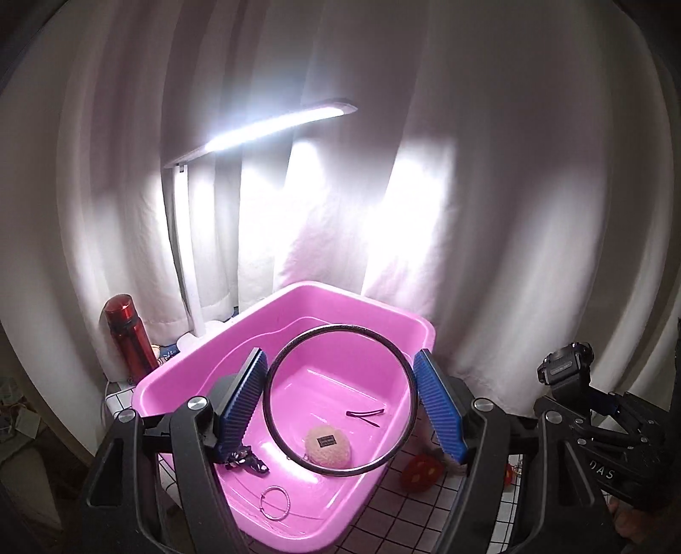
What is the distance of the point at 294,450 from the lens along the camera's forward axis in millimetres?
348

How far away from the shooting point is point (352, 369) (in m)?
0.471

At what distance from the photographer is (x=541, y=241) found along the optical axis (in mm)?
301

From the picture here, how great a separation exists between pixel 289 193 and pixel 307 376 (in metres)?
0.343

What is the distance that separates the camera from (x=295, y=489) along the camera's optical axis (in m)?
0.288

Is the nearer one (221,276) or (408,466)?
(408,466)

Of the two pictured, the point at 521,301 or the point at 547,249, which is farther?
the point at 521,301

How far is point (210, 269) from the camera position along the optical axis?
53.2 cm

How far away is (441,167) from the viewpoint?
0.947ft

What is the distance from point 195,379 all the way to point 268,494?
0.196m

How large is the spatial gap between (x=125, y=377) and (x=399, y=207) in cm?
61.5

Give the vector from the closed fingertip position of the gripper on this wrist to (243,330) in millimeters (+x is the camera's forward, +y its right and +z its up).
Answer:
(220, -140, -30)

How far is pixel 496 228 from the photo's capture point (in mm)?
349

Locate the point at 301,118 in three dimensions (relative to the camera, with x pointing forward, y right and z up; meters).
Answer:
(0.239, -0.043, 0.179)

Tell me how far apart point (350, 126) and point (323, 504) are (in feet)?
1.832

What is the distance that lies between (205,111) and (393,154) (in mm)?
352

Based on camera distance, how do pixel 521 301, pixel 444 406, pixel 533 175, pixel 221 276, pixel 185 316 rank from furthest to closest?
pixel 221 276, pixel 185 316, pixel 521 301, pixel 533 175, pixel 444 406

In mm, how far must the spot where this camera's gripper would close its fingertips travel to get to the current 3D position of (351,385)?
385

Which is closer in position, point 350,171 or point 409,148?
point 409,148

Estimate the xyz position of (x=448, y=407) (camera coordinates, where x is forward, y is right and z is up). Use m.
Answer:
(0.073, 0.034, -0.040)

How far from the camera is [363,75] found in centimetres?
30.0

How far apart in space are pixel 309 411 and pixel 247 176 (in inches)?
17.71

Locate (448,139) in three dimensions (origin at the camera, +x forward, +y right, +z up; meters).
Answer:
(0.268, 0.132, 0.179)

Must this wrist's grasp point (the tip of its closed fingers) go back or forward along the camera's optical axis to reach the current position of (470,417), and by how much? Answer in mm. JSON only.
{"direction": "back", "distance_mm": 64}

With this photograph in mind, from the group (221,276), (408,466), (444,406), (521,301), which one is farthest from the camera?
(221,276)

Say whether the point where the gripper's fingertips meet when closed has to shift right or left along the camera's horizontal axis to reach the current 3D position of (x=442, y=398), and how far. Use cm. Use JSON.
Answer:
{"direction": "right", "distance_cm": 3.5}

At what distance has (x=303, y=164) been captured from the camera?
35.5 cm
